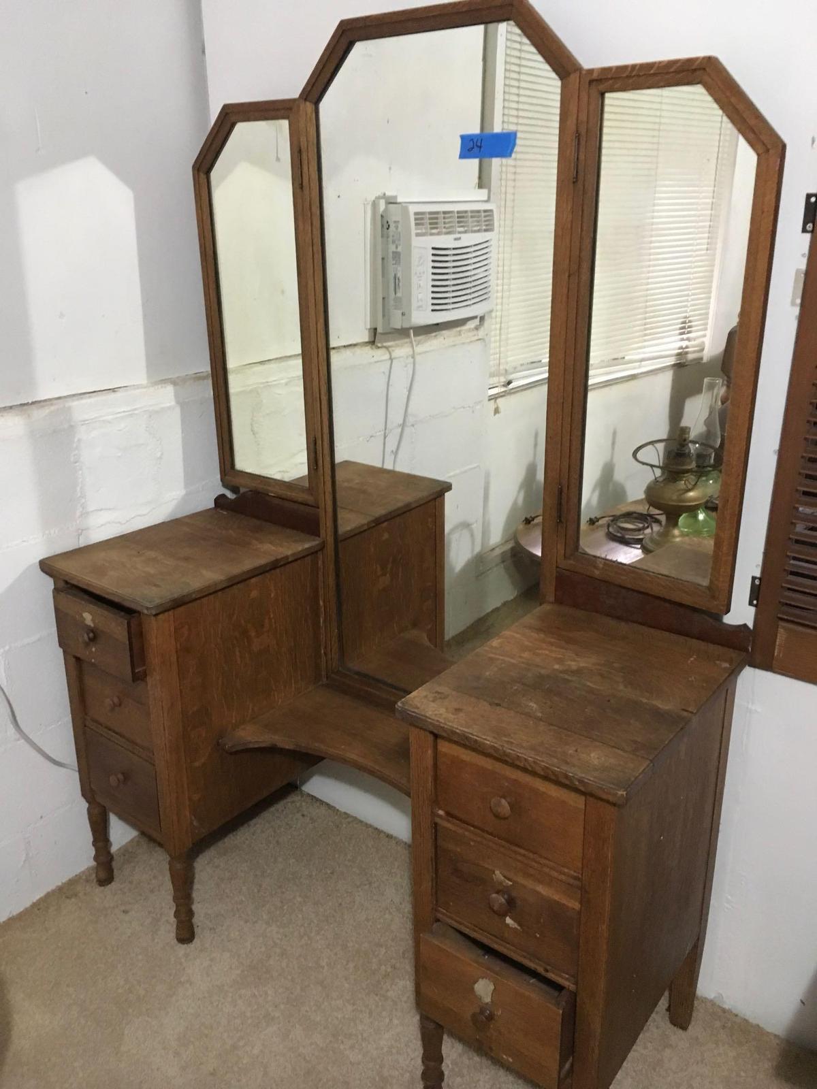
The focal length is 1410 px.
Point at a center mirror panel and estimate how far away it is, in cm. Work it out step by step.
Pixel: (438, 333)
Edges: (417, 682), (455, 28)
Size in the image = sqrt((455 - 417)^2 + (682 - 28)^2) = 655 px
Actual size: about 115.0 cm
Distance = focal length * actual size / size in the image = 1410 * 115.0 / 655 = 247.6 cm
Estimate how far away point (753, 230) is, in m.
2.094
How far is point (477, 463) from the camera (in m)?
2.487
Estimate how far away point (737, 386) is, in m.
2.163
